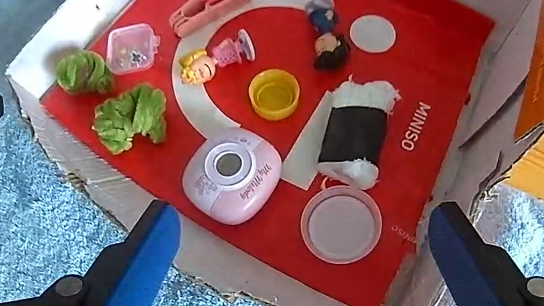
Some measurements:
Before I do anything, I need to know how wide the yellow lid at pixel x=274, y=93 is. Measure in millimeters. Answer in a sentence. From the image, the width of the yellow lid at pixel x=274, y=93 is estimated at 29 mm.
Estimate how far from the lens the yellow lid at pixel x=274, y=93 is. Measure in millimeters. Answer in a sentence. The yellow lid at pixel x=274, y=93 sits 229 mm from the camera.
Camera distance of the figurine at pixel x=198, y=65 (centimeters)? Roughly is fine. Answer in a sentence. Relative to the camera, the figurine at pixel x=198, y=65 sits at a depth of 22 cm.
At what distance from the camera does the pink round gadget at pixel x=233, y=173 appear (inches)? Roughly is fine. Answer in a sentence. From the viewpoint of this photo, the pink round gadget at pixel x=233, y=173 is 7 in away.
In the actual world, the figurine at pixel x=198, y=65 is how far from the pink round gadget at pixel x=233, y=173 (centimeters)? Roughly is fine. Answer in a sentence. The estimated distance from the pink round gadget at pixel x=233, y=173 to the figurine at pixel x=198, y=65 is 7 cm.
